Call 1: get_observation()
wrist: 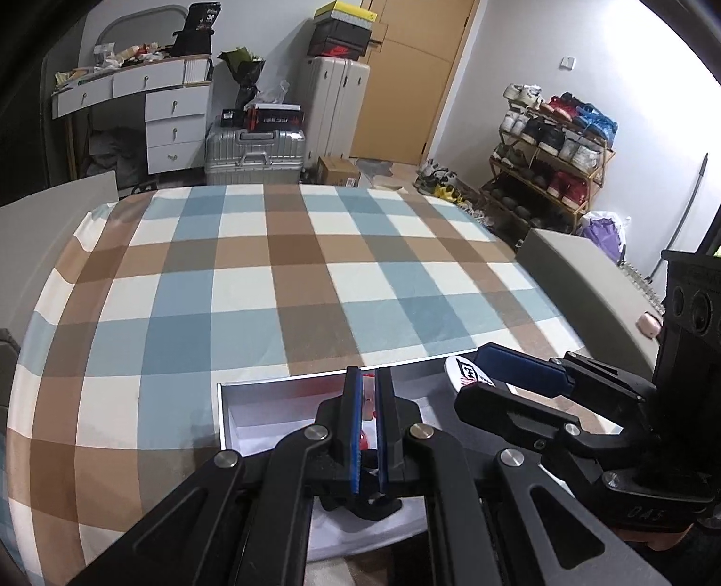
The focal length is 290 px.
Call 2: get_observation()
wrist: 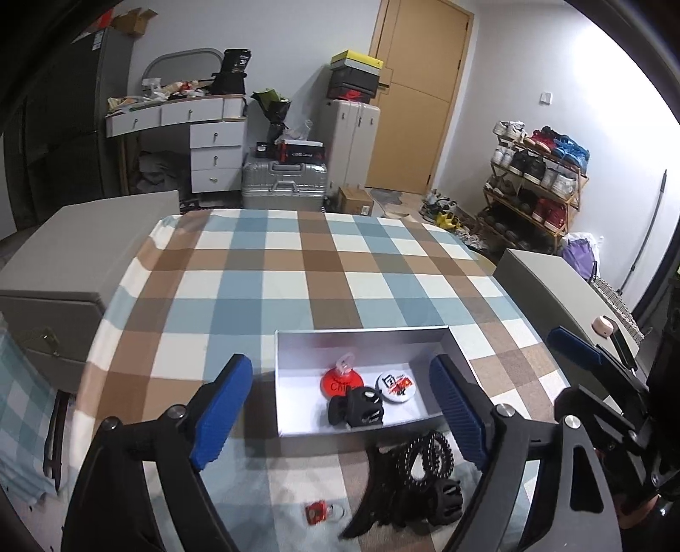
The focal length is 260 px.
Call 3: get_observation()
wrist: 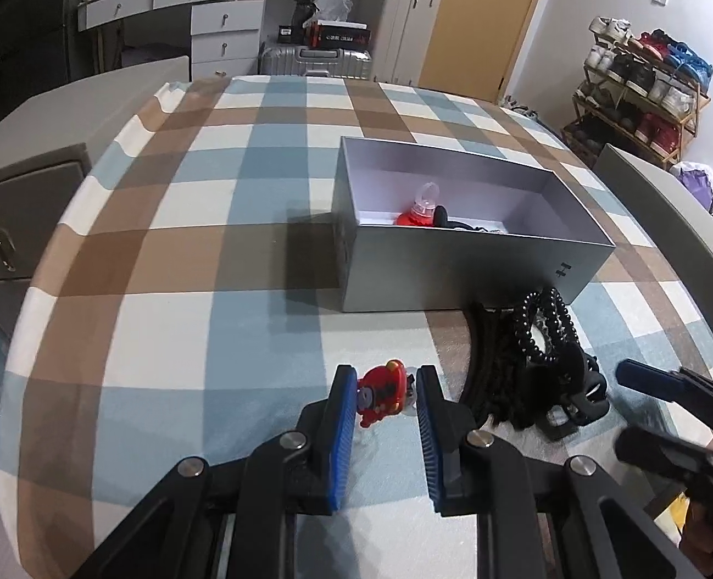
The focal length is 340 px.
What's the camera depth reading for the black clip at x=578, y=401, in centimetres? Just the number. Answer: 14.4
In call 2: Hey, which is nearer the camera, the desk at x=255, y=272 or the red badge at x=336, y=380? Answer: red badge
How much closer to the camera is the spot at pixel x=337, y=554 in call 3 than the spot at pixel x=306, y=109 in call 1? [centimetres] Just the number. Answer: 122.4
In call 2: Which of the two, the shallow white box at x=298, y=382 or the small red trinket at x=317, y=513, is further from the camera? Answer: shallow white box
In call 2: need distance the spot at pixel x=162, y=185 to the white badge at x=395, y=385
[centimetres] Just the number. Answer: 187.5
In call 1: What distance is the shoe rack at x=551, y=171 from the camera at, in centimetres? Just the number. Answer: 120.8
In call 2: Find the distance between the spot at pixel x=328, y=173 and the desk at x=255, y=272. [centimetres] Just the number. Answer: 137.9
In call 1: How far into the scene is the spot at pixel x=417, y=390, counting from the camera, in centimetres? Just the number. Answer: 21.0
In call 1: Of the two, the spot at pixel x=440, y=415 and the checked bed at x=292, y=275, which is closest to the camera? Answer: spot at pixel x=440, y=415
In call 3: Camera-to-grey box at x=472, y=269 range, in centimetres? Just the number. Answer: 18.0
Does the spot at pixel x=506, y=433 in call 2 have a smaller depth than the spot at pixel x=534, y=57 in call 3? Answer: Yes.
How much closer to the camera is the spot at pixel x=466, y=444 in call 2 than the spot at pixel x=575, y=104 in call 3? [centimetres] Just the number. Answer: 126.4
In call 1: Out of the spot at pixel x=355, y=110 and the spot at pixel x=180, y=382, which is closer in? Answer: spot at pixel x=180, y=382
